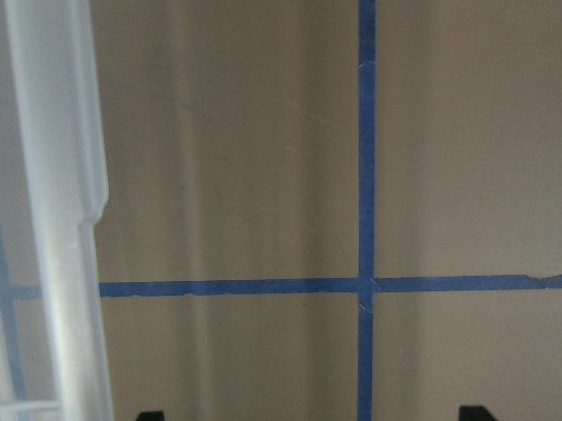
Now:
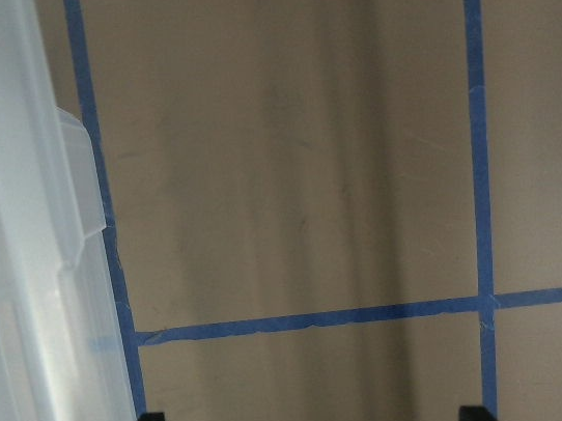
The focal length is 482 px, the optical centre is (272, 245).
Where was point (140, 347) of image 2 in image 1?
[15, 301]
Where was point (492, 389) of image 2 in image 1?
[367, 372]
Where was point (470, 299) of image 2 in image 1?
[349, 280]
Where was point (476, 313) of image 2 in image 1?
[355, 295]
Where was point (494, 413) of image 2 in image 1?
[368, 397]
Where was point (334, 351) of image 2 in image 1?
[210, 320]
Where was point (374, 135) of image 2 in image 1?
[260, 103]
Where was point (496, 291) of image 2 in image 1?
[376, 275]
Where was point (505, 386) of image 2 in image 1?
[380, 371]
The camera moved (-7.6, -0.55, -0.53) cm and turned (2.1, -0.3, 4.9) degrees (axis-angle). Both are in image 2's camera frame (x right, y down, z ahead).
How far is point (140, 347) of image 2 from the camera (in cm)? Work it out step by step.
Match in image 1: (15, 301)
Lens distortion: small
Corrected for the turn = (15, 301) rotated by (-2.1, 0.3, -4.9) degrees = (23, 341)
Shift in x = 23 − 140 = -117 px
Pixels from centre = 23 − 272 = -249 px
Depth = (focal length × move right − pixels from centre × move ahead) / shift = (482 × (-7.6) − (-249) × (-0.53)) / (-117) = (-3663.2 − 131.97) / (-117) = -3795.17 / (-117) = 32.4 cm
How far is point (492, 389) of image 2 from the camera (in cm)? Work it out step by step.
Match in image 1: (367, 372)
Lens distortion: small
Corrected for the turn = (367, 372) rotated by (-2.1, 0.3, -4.9) degrees = (382, 382)
Shift in x = 382 − 492 = -110 px
Pixels from centre = 382 − 272 = 110 px
Depth = (focal length × move right − pixels from centre × move ahead) / shift = (482 × (-7.6) − 110 × (-0.53)) / (-110) = (-3663.2 − (-58.3)) / (-110) = -3604.9 / (-110) = 32.8 cm
